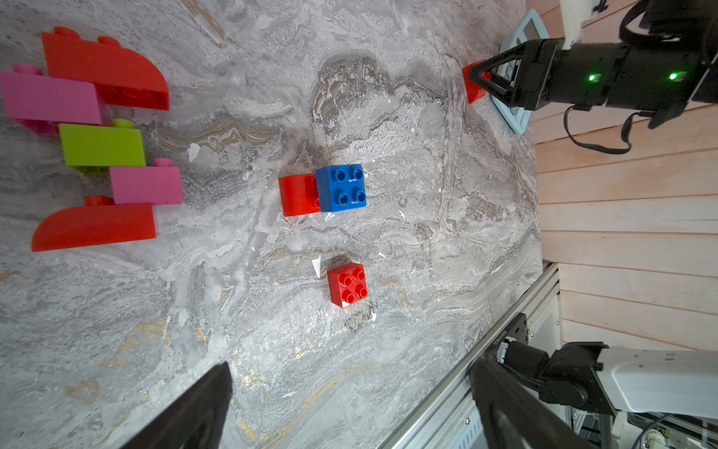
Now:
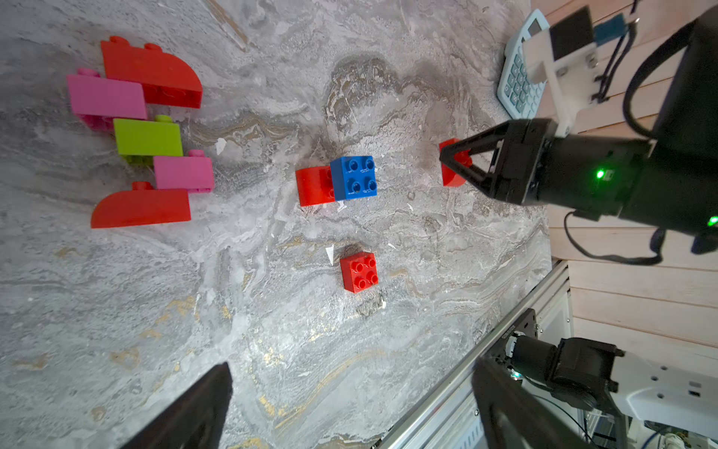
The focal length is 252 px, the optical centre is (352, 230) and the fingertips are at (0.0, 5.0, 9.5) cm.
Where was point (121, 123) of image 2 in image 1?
[68, 129]
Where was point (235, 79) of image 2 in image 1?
[209, 78]
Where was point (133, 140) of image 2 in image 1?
[84, 148]
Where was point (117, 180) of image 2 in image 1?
[70, 192]
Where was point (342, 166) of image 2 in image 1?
[328, 176]
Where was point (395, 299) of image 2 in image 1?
[386, 311]
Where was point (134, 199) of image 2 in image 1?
[87, 216]
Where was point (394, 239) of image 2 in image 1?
[385, 248]
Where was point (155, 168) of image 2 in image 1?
[112, 181]
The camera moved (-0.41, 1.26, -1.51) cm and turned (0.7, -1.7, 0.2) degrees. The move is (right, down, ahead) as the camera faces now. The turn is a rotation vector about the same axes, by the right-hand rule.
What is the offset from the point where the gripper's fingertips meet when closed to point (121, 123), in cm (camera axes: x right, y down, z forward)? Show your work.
In image 1: (68, 129)
Lens distortion: small
Corrected for the turn = (68, 129) rotated by (-0.7, 1.7, -0.2) degrees = (85, 137)
Parallax in x = 85 - 121 = -36 px
Pixels from centre = 85 - 352 = -267 px
Depth = (focal length * move right - pixels from centre * move ahead) / parallax = (252 * (-0.41) - (-267) * (-1.51)) / (-36) = (-103.32 - 403.17) / (-36) = -506.49 / (-36) = 14.1 cm
Right of the camera ≈ -12.9 cm
Down from the camera ≈ -5.6 cm
Offset = (right, down, depth) - fingertips = (-12.9, -5.6, 14.1) - (0.0, 5.0, 9.5) = (-12.9, -10.6, 4.6) cm
Between the fingers? no
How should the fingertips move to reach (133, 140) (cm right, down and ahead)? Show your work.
In image 1: (84, 148)
Lens distortion: small
Corrected for the turn = (84, 148) rotated by (-0.7, 1.7, -0.2) degrees = (100, 155)
Parallax in x = 100 - 133 = -33 px
Pixels from centre = 100 - 352 = -252 px
Depth = (focal length * move right - pixels from centre * move ahead) / parallax = (252 * (-0.41) - (-252) * (-1.51)) / (-33) = (-103.32 - 380.52) / (-33) = -483.84 / (-33) = 14.7 cm
Right of the camera ≈ -12.8 cm
Down from the camera ≈ -5.0 cm
Offset = (right, down, depth) - fingertips = (-12.8, -5.0, 14.7) - (0.0, 5.0, 9.5) = (-12.8, -10.0, 5.2) cm
Between the fingers? no
